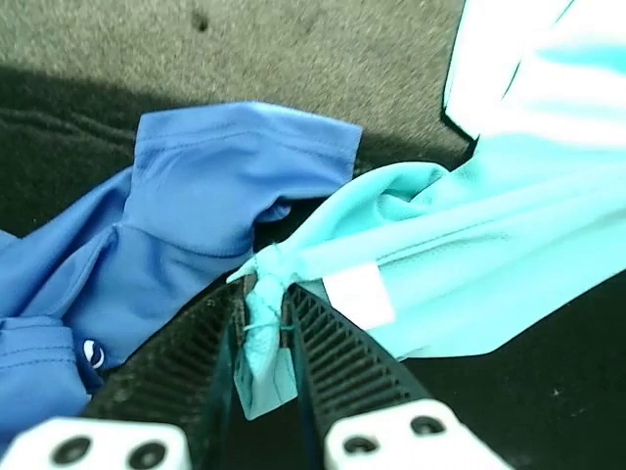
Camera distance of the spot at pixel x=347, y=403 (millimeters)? Maybe 87 millimeters.
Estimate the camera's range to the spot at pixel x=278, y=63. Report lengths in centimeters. The spot at pixel x=278, y=63 sits about 21.6 centimeters away.
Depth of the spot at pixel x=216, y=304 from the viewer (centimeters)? I'd estimate 12.2 centimeters.
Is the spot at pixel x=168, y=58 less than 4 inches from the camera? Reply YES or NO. NO.
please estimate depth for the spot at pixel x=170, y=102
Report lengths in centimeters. 21.7 centimeters.
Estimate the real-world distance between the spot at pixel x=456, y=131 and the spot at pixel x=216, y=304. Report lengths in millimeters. Close to 151 millimeters.
